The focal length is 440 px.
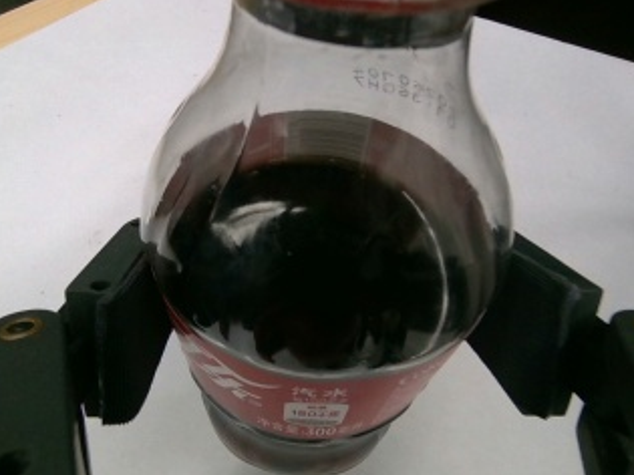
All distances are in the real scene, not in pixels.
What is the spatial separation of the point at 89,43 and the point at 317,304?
0.378 metres

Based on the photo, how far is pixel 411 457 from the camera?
182 millimetres

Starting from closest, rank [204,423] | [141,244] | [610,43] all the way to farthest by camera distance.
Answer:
[141,244] → [204,423] → [610,43]

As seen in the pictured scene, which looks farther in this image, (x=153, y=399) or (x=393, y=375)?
(x=153, y=399)

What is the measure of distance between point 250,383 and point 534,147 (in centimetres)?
29.5

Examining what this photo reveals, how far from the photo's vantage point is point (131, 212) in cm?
24.4

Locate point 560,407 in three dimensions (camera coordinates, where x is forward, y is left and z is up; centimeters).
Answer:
(8.1, -4.3, -3.0)

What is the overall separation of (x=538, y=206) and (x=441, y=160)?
0.236 m

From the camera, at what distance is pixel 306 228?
66 millimetres

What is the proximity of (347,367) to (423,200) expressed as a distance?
0.029 m

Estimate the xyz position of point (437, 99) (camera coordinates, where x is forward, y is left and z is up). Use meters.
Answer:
(0.065, -0.017, 0.020)

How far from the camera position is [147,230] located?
8.0 cm

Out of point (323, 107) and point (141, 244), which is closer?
point (323, 107)

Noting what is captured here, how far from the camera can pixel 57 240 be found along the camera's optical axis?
0.227 meters

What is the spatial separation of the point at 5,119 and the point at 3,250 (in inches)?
4.61

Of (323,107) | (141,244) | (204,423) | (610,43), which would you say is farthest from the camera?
(610,43)

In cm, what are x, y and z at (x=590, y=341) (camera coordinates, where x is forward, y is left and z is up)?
(7.7, -4.6, -1.8)

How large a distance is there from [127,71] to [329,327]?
330 millimetres

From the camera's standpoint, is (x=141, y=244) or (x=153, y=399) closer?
(x=141, y=244)

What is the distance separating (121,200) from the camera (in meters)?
0.249

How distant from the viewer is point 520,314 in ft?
0.281

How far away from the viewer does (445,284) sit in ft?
0.239

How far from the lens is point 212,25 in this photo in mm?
381
